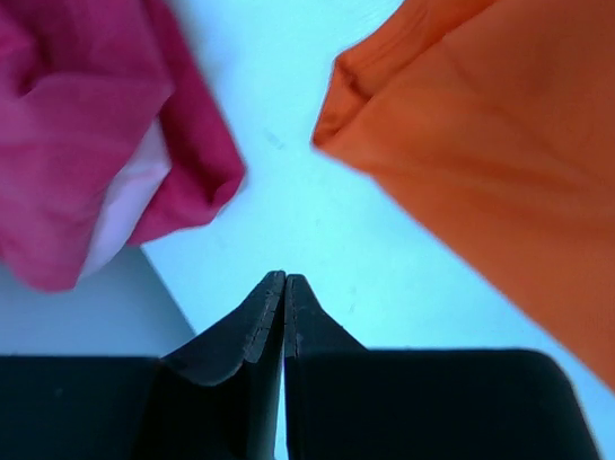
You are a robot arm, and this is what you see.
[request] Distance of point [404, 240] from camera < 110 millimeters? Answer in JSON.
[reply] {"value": false}
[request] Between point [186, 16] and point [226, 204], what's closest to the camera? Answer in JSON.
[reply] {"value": "point [186, 16]"}
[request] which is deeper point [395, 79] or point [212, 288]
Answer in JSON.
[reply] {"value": "point [212, 288]"}
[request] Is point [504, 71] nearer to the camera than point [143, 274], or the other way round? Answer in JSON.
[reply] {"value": "point [504, 71]"}
